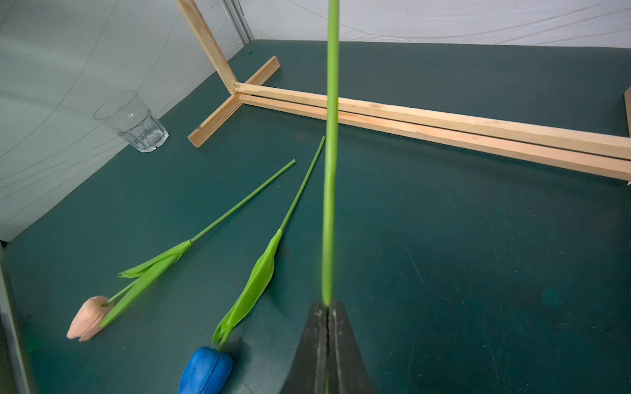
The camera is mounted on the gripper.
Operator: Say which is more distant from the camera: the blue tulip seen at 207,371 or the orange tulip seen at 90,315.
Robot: the orange tulip
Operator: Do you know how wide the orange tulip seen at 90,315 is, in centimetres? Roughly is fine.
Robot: It measures about 3 cm.
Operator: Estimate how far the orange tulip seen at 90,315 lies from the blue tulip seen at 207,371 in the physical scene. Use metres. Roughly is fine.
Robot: Around 0.18 m, point to point.
